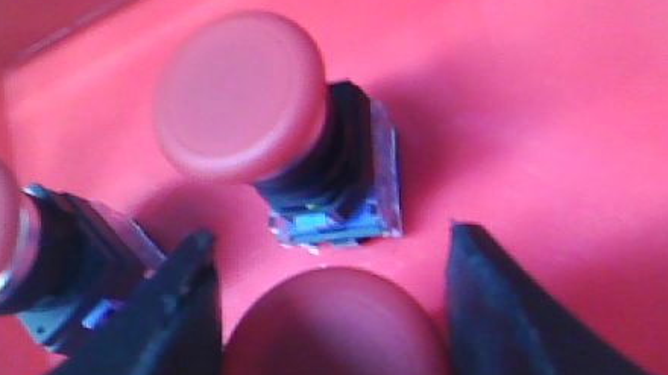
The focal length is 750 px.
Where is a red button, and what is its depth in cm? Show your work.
Pixel: (240, 100)
Endpoints: (157, 97), (325, 97)
Size in the image = 325 − 157 = 168 px
Actual size ≈ 3.6 cm
Distance = focal length × actual size / size in the image = 750 × 3.6 / 168 = 16.1 cm
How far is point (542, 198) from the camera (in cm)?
19.9
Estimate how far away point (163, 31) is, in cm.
26.4
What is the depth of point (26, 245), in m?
0.164
